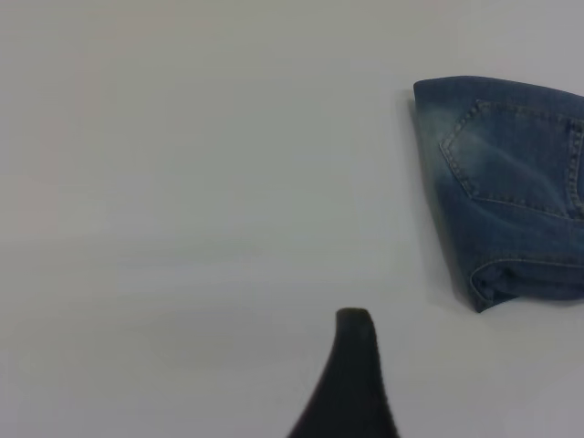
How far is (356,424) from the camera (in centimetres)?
8.2

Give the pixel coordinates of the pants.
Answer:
(511, 192)

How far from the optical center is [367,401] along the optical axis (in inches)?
3.48
